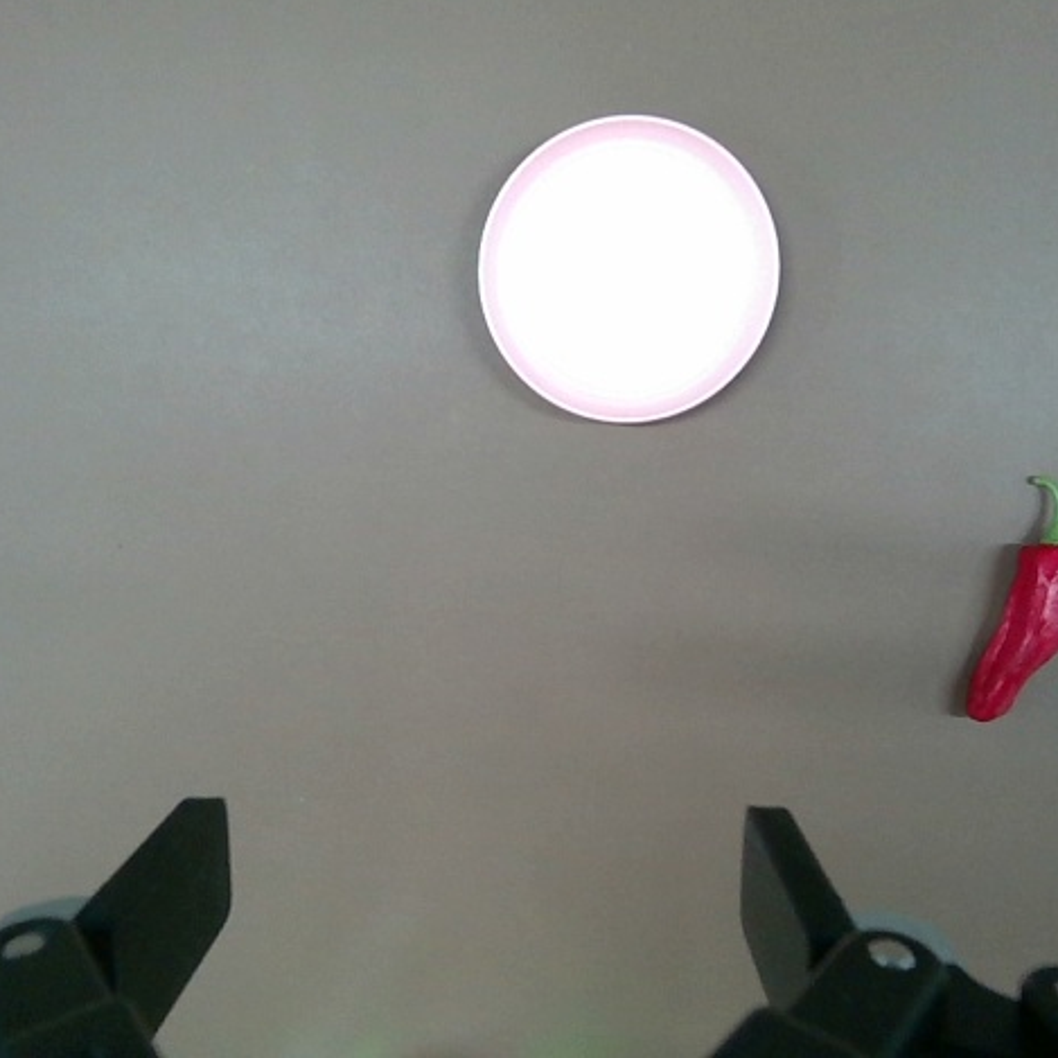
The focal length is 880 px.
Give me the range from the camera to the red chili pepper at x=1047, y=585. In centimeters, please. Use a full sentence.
Along the camera's viewing axis, the red chili pepper at x=1047, y=585 is 59.0 cm out.
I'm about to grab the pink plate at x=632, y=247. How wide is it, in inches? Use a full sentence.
Measured across, the pink plate at x=632, y=247 comes to 7.7 in.
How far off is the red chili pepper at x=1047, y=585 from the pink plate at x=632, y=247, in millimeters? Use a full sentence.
The straight-line distance between the pink plate at x=632, y=247 and the red chili pepper at x=1047, y=585 is 364 mm.
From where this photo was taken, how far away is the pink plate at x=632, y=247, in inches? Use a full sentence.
The range from the camera to the pink plate at x=632, y=247 is 23.3 in.
